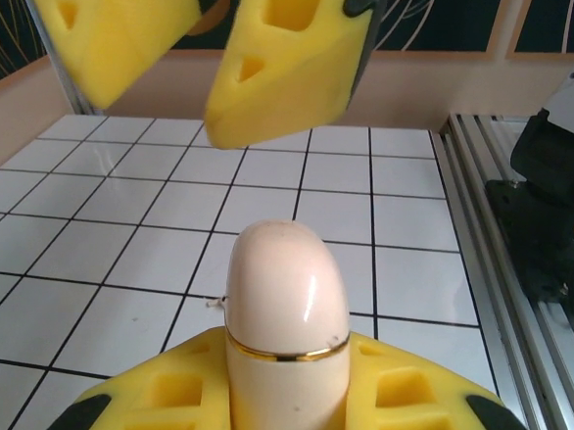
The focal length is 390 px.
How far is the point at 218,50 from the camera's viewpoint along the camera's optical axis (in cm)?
69.9

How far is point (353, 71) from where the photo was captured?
86mm

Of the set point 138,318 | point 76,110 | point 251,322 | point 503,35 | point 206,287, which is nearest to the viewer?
point 251,322

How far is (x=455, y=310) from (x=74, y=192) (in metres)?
0.528

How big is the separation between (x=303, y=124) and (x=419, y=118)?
2.273ft

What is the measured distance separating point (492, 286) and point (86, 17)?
451 mm

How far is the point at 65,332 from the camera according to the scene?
1.253ft

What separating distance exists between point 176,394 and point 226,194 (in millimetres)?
488

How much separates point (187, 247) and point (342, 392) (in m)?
0.426

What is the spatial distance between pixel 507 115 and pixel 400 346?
535 millimetres

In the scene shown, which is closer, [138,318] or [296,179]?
[138,318]

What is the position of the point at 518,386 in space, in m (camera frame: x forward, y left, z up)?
(0.338, -0.200, -0.148)

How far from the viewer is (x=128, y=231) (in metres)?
0.494

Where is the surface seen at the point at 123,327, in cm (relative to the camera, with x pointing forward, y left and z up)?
(38.6, 16.5, -11.4)

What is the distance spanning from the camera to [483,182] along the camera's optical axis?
1.845 feet

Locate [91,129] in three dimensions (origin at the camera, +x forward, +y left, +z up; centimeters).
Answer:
(70.7, 36.4, 15.9)

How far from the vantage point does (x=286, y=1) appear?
3.19 inches

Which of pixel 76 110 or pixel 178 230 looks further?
pixel 76 110

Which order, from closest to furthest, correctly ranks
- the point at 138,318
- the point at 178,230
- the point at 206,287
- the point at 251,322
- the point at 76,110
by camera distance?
the point at 251,322 → the point at 138,318 → the point at 206,287 → the point at 178,230 → the point at 76,110

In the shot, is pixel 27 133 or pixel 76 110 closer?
pixel 27 133

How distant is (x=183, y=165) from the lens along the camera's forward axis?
0.609 m

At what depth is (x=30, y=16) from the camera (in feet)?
2.169

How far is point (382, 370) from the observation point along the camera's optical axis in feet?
0.233
